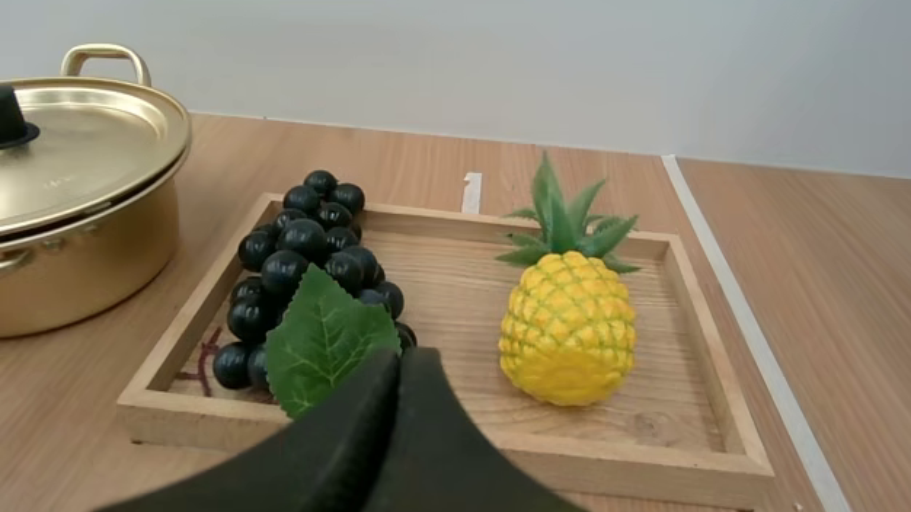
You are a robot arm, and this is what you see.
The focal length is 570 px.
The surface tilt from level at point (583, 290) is 6 degrees.
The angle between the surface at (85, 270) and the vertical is 12 degrees.
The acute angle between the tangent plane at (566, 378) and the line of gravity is 1 degree.
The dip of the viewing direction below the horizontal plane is 39 degrees.
